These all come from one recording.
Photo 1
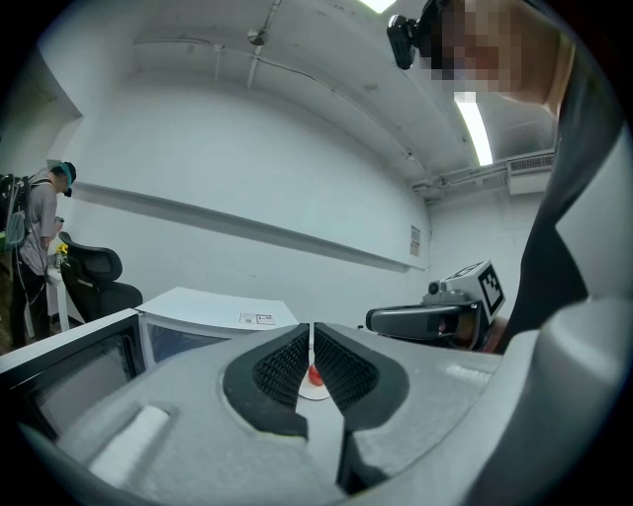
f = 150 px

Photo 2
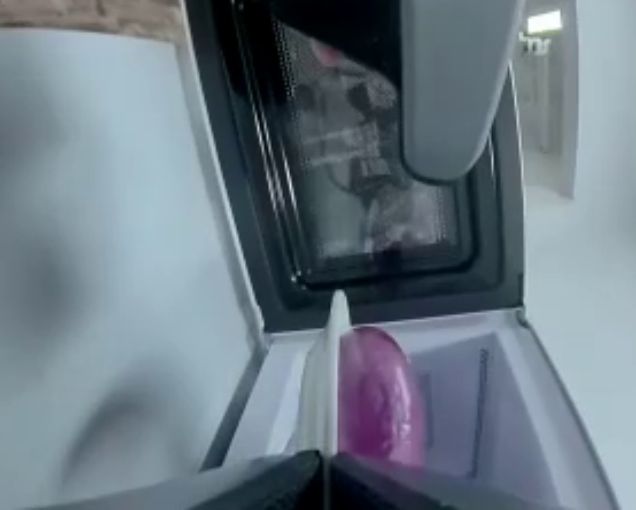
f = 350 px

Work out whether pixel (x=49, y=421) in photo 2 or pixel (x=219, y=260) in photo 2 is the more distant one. Pixel (x=219, y=260) in photo 2
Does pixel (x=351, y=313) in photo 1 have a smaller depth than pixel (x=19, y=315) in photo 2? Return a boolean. False
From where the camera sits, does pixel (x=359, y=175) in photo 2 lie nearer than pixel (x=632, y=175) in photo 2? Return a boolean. True
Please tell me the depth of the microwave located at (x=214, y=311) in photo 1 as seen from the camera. 0.35m
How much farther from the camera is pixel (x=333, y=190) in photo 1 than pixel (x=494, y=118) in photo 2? 1.38m
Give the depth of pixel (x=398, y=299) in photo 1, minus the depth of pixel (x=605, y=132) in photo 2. 0.47m
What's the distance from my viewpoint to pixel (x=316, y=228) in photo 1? 1.50m
